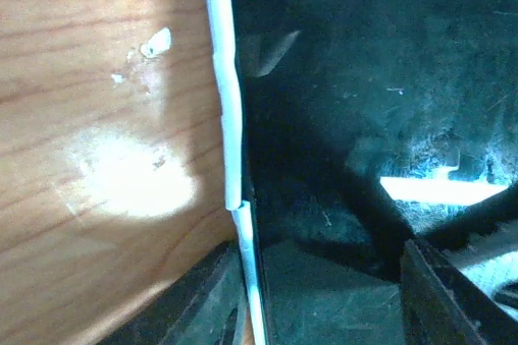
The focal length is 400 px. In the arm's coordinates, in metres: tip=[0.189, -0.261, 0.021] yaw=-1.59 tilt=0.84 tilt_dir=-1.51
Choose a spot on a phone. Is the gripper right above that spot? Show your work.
Phone: pixel (386, 6)
Going straight down, the gripper lands at: (322, 265)
Error right in the picture ≈ 0.012 m
Error up in the picture ≈ 0.059 m
Picture right, in the arm's axes = (cos(yaw), sin(yaw)) = (cos(-1.59), sin(-1.59)) = (-0.019, -1.000)
Picture up, in the arm's axes = (-sin(yaw), cos(yaw)) = (1.000, -0.019)
Move = error right × picture right + error up × picture up = 0.012 × (-0.019, -1.000) + 0.059 × (1.000, -0.019) = (0.059, -0.013) m
Goal = tip + move = (0.189, -0.261) + (0.059, -0.013) = (0.248, -0.274) m
Distance to move = √(0.059² + (-0.013)²) = 0.060 m
Lined up (within 0.02 m)? 0.060 ≥ 0.02, so no
